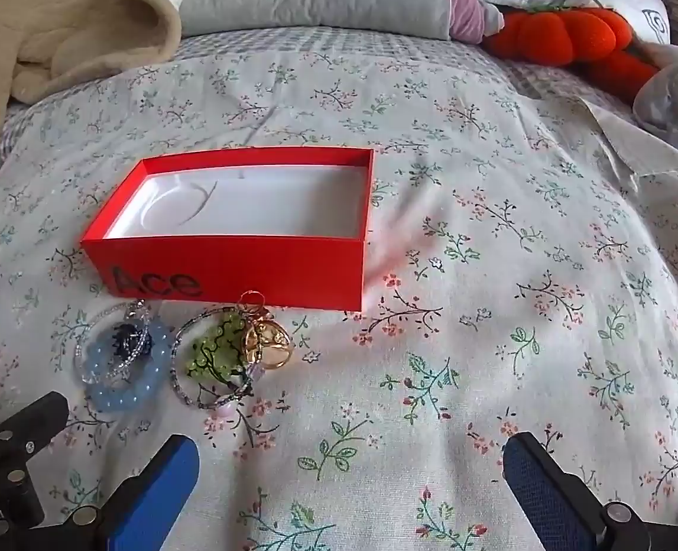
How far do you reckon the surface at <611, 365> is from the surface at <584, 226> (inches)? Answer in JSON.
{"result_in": 5.7}
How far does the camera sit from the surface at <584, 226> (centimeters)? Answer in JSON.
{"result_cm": 28.1}
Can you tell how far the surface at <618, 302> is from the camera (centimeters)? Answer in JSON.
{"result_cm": 21.8}
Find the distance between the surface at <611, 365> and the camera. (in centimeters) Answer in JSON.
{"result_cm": 19.1}
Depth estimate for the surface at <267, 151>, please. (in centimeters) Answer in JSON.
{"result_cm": 24.0}
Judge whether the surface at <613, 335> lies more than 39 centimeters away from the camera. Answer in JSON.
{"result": false}
